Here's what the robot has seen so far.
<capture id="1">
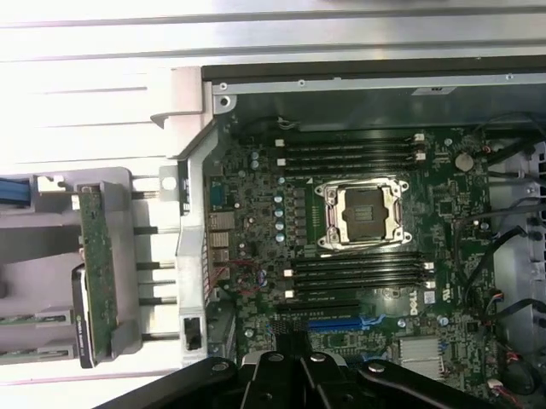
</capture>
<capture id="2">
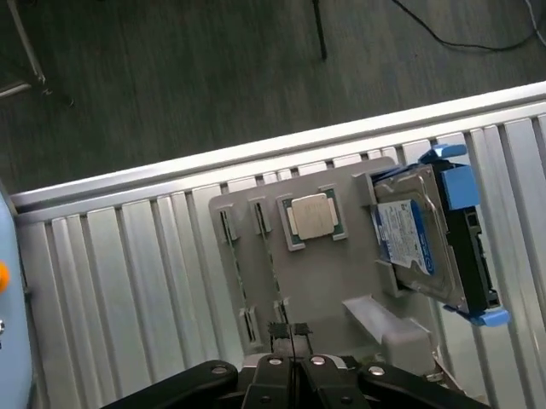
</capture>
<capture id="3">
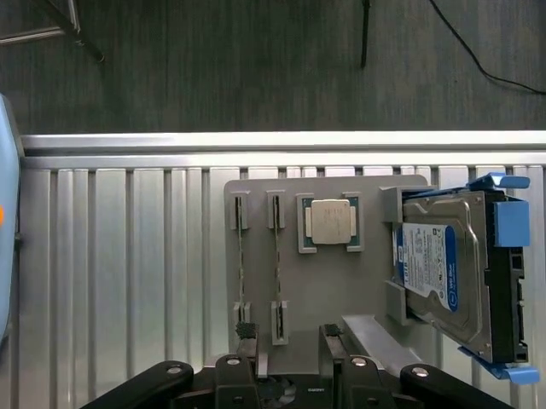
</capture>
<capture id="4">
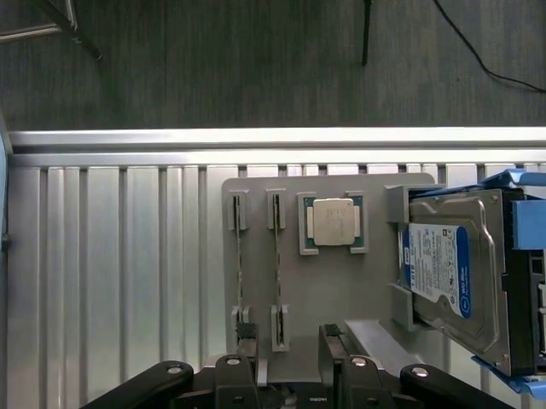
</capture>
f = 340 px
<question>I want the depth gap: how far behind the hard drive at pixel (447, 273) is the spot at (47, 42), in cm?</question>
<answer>94.5</answer>
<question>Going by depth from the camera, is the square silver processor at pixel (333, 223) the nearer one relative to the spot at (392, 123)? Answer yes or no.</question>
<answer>Yes.</answer>
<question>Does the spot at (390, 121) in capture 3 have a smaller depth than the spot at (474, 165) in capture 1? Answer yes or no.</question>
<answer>No.</answer>
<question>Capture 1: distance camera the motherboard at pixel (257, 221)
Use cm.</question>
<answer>36.1</answer>
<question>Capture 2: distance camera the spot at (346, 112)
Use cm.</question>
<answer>123.0</answer>
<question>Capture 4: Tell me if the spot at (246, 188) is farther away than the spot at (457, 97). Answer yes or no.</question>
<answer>No.</answer>
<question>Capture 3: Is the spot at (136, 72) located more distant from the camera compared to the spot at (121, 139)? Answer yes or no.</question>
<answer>Yes.</answer>
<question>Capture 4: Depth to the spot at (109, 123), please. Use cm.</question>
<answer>116.0</answer>
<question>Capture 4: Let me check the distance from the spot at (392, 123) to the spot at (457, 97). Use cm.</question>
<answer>26.6</answer>
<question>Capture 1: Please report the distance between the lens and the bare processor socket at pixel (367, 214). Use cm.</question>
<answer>36.2</answer>
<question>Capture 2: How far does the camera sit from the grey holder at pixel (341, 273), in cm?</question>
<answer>36.1</answer>
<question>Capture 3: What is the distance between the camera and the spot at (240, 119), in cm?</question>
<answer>118.6</answer>
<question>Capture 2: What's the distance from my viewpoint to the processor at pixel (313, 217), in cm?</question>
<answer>34.9</answer>
